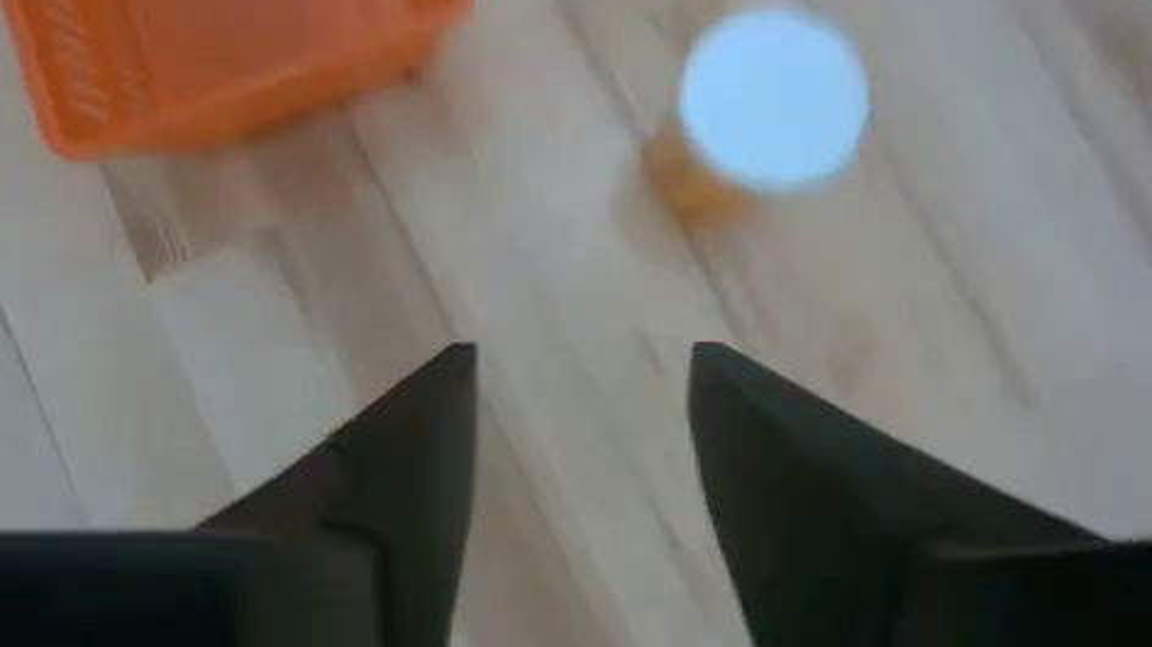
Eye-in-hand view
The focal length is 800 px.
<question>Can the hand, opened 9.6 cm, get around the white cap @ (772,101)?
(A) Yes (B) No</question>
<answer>A</answer>
